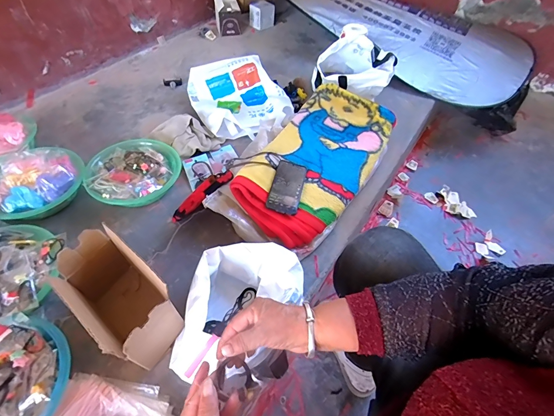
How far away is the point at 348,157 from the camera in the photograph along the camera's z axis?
88.3 cm

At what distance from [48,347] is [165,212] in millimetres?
380

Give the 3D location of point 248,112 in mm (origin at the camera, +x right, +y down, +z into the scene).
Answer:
(-101, -343, 1105)

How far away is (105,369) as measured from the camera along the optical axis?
1.950 feet

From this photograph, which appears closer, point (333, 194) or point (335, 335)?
point (335, 335)

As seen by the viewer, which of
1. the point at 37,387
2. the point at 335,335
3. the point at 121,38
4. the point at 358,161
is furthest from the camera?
the point at 121,38

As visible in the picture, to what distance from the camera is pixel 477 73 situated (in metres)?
1.367

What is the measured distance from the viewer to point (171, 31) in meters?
1.485

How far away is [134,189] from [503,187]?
1340mm

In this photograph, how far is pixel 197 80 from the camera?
112.0 cm

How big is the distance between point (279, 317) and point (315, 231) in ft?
1.320

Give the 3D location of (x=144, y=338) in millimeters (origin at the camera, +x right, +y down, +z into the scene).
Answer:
(-215, 212, 498)

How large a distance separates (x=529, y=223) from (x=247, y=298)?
3.538ft

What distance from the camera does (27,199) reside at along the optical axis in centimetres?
72.7

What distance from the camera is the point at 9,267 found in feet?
2.007

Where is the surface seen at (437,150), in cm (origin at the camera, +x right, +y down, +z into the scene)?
(72.4, -26.0, 138.3)

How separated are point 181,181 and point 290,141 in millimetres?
340

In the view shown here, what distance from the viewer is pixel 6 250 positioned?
634 millimetres

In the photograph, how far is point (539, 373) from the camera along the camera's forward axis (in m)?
0.235

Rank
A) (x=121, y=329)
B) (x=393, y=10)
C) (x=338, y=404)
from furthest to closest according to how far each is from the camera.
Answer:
(x=393, y=10)
(x=338, y=404)
(x=121, y=329)

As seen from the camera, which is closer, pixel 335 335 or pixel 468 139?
pixel 335 335

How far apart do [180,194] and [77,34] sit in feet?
2.663

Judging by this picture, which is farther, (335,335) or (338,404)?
(338,404)
